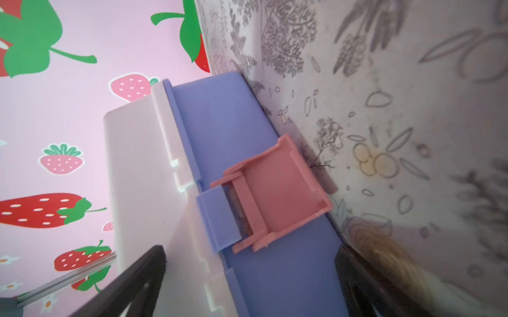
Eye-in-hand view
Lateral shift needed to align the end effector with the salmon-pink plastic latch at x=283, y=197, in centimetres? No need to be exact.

Right by 2 centimetres

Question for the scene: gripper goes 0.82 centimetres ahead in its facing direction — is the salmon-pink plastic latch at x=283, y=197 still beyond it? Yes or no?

Yes

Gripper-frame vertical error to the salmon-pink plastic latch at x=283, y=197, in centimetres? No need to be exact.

Up by 2 centimetres

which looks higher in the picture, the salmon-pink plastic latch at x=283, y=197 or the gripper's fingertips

The salmon-pink plastic latch at x=283, y=197

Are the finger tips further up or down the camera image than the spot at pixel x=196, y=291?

Up

